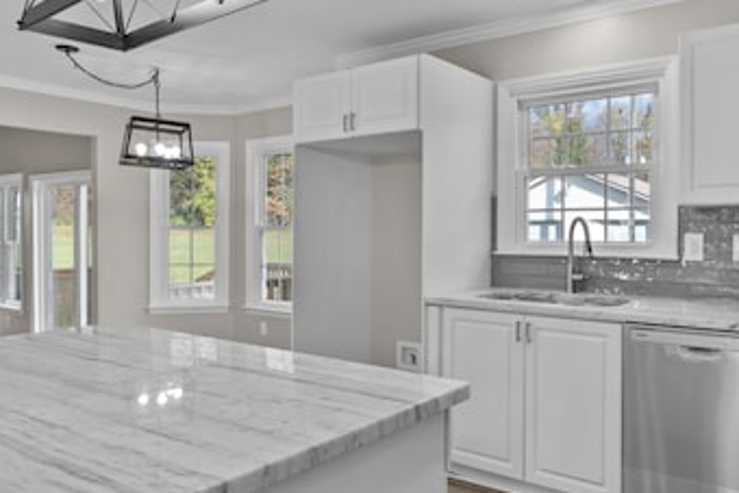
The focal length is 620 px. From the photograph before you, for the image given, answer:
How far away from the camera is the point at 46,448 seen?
113 centimetres

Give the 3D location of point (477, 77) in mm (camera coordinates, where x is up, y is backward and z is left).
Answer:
(1013, -3621, -653)

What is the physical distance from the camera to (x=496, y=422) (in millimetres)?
3108

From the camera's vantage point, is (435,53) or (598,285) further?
(435,53)

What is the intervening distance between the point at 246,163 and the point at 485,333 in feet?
12.9

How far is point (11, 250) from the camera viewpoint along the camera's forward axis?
788cm

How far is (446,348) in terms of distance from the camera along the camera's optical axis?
331 centimetres

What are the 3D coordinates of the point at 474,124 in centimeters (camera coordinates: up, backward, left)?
(73, -362, -64)

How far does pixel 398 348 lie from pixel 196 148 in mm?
3378

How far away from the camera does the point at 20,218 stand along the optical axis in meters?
7.63

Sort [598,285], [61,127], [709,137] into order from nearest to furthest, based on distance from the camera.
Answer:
[709,137] < [598,285] < [61,127]

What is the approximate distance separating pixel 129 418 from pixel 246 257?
5178 millimetres

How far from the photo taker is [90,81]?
5660 millimetres

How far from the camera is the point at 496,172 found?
12.3 feet

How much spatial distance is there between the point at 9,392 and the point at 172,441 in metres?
0.58

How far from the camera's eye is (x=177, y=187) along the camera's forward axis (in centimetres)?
660

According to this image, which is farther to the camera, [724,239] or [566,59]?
[566,59]

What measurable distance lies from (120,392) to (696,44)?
2.64 m

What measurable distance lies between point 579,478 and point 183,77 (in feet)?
14.3

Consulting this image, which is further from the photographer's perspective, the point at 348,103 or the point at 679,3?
the point at 348,103

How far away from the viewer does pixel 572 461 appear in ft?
9.26

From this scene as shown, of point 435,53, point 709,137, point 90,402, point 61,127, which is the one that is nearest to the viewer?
point 90,402

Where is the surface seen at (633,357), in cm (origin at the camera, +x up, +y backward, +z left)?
(-48, -258, -115)
